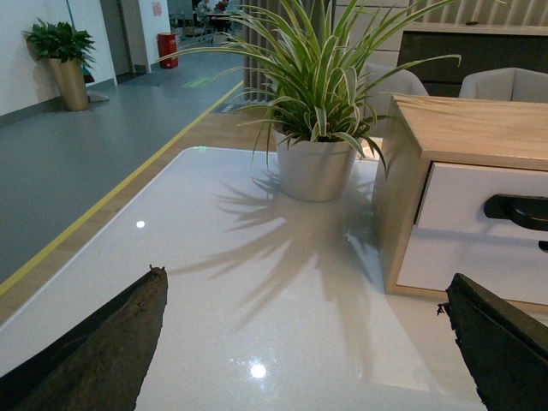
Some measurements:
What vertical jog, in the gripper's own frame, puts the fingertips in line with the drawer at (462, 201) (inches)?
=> down 4.0 inches
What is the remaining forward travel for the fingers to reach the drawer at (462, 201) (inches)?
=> 9.4 inches
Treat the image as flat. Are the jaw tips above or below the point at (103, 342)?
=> above
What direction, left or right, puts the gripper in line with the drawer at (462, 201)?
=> right
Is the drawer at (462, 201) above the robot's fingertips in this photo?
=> yes
